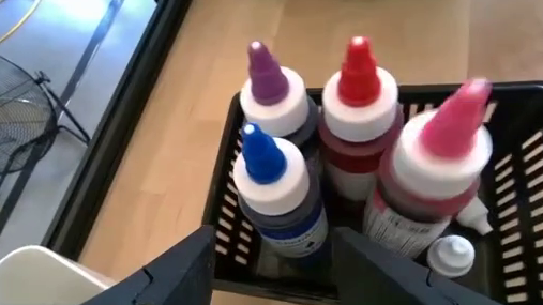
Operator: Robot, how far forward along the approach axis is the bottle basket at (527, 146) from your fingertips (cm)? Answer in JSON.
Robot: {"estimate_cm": 6.1}
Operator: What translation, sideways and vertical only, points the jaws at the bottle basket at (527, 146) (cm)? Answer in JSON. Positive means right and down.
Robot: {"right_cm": 12.4, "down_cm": -1.6}
